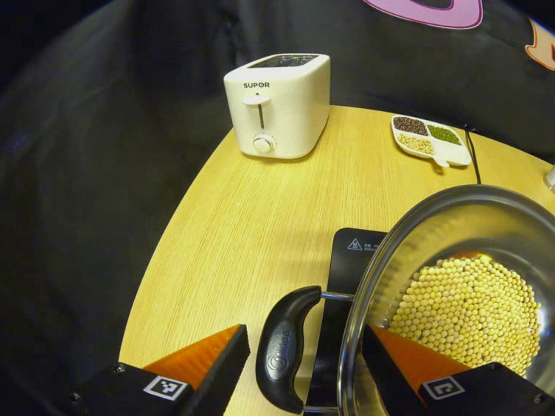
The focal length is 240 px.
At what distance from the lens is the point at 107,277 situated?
255 millimetres

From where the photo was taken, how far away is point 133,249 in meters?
0.295

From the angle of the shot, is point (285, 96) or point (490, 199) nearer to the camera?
point (490, 199)

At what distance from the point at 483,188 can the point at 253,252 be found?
250 millimetres

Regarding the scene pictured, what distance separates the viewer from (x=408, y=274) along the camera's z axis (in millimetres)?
171

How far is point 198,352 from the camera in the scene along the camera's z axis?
9.8 cm

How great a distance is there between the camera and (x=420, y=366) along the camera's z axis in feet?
0.228

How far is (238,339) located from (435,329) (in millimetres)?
159

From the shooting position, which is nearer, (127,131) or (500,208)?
(500,208)

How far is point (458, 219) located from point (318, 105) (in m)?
0.276

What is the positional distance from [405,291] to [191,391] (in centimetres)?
18.1

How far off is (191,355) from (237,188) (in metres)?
0.279

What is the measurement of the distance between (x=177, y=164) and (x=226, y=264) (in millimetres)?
220

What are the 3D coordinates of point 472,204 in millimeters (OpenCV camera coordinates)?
(153, -9, 140)

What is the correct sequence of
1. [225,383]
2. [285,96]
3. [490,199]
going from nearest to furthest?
[225,383]
[490,199]
[285,96]

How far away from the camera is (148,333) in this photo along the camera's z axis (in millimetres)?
212

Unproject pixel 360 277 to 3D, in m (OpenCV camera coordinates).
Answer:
(0.070, 0.067, 0.183)

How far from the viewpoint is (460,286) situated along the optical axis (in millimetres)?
157

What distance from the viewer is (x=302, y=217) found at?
29.8 cm

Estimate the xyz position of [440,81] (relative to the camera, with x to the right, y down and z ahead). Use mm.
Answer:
(339, -337, 357)

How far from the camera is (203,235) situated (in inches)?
11.67

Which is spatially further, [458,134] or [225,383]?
[458,134]

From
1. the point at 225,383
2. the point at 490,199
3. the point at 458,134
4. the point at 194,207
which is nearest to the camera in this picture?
the point at 225,383
